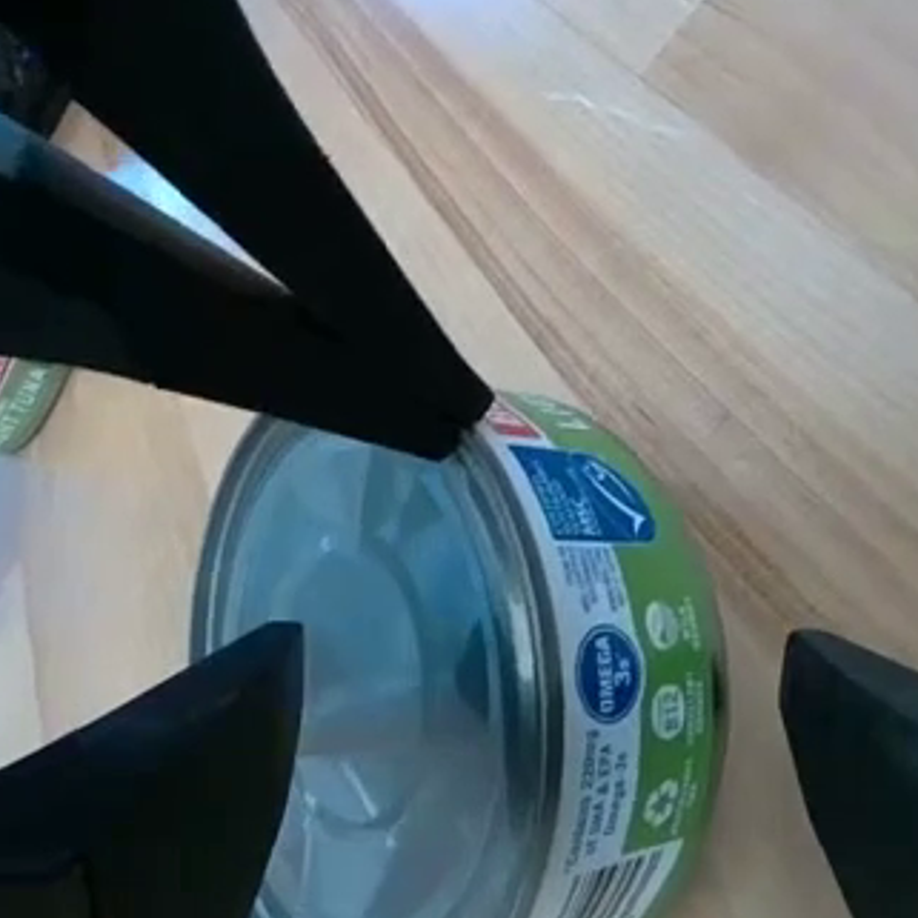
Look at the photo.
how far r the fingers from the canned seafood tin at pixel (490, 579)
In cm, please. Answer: Around 1.4 cm
